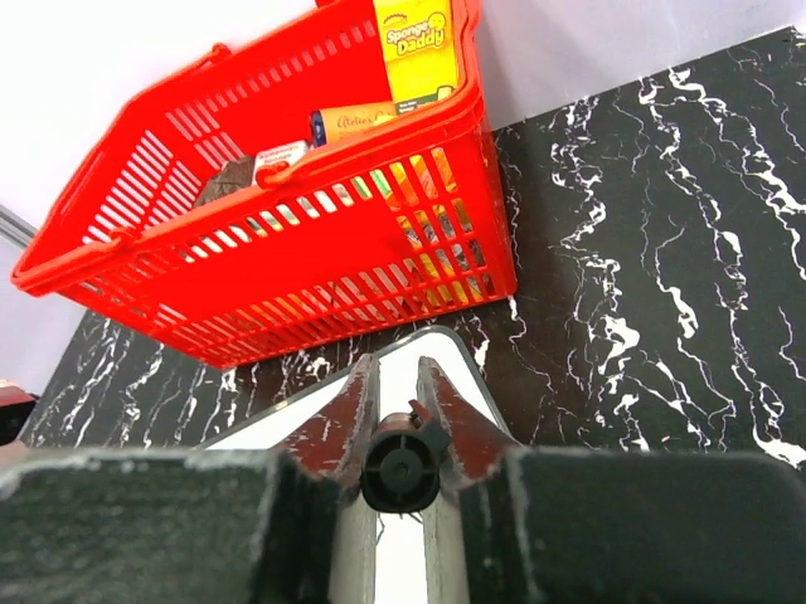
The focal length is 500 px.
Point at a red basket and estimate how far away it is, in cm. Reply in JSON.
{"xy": [379, 233], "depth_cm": 39.7}
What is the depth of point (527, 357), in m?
0.448
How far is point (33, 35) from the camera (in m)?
0.577
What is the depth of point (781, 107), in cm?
48.5
